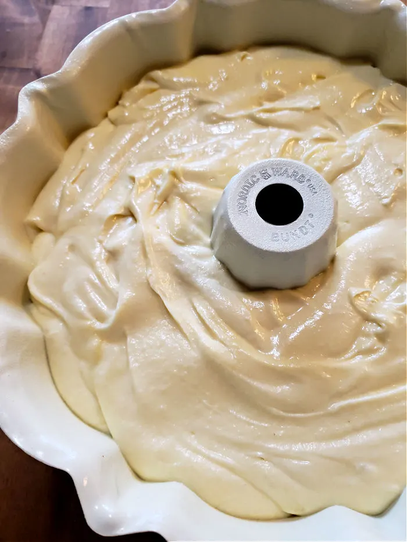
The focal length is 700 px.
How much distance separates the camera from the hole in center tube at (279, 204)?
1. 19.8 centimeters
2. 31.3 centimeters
2.

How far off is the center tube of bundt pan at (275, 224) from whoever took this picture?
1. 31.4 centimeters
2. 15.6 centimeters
1.

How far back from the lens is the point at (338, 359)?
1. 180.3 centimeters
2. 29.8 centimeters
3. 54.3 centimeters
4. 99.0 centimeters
2.

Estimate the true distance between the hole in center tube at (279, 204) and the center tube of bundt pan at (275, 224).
0.9 centimeters

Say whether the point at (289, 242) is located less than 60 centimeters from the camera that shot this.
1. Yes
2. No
1.

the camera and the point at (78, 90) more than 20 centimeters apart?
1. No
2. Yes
2.

